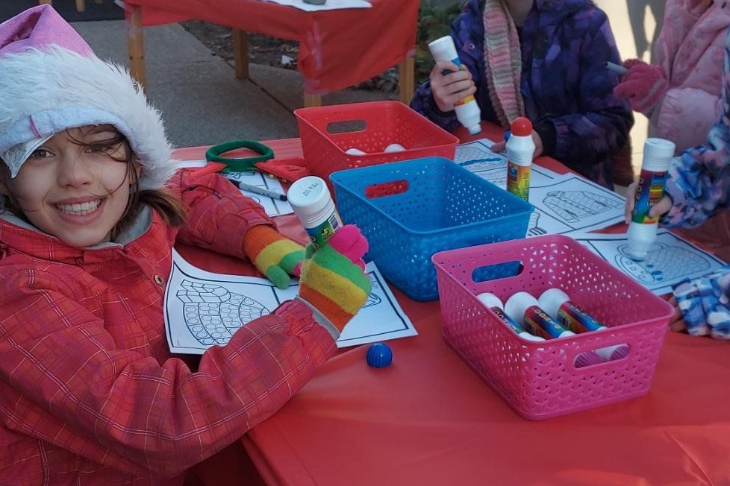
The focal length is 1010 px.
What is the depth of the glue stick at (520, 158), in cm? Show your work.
Endpoints: (520, 116), (520, 199)
Physical span ≈ 16.7 cm
Apparent span = 199 − 116 = 83 px
Depth = focal length × physical span ÷ apparent span = 1010 × 16.7 ÷ 83 = 203.2 cm
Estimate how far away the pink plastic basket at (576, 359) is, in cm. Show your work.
Endpoints: (440, 316), (671, 316)
Physical span ≈ 32.5 cm
Apparent span = 671 − 440 = 231 px
Depth = focal length × physical span ÷ apparent span = 1010 × 32.5 ÷ 231 = 142.1 cm
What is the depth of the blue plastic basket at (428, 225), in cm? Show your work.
Endpoints: (339, 211), (533, 211)
Physical span ≈ 34.8 cm
Apparent span = 533 − 339 = 194 px
Depth = focal length × physical span ÷ apparent span = 1010 × 34.8 ÷ 194 = 181.2 cm
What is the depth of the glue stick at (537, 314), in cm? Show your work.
Endpoints: (505, 301), (568, 301)
Physical span ≈ 8.9 cm
Apparent span = 568 − 505 = 63 px
Depth = focal length × physical span ÷ apparent span = 1010 × 8.9 ÷ 63 = 142.7 cm
